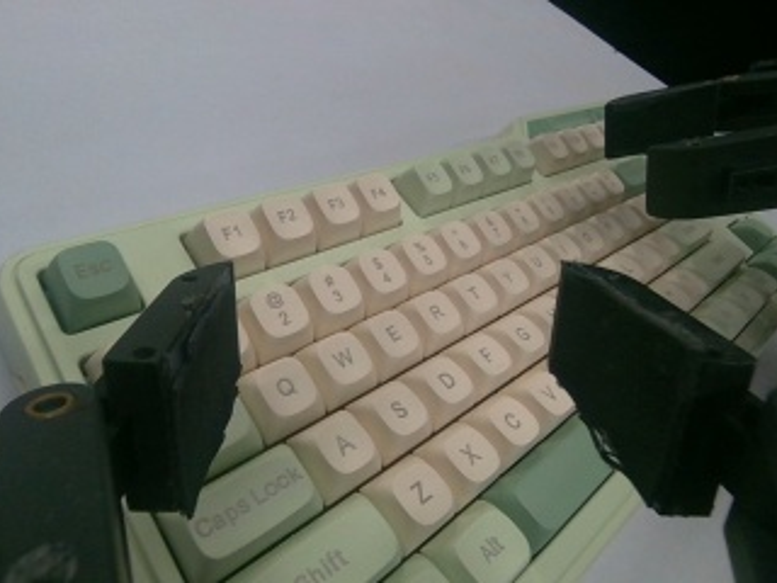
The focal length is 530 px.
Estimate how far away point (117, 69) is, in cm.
24.5
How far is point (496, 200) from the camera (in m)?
0.21
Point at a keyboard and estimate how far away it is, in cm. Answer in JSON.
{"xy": [409, 467], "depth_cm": 12.6}
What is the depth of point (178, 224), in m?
0.15
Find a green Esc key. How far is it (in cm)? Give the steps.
Location: (86, 280)
Endpoints: (49, 298), (127, 272)
Size in the image = √((127 - 49)² + (298 - 272)²) = 82 px
Actual size ≈ 1.9 cm
Distance = focal length · actual size / size in the image = 530 · 1.9 / 82 = 12.3 cm
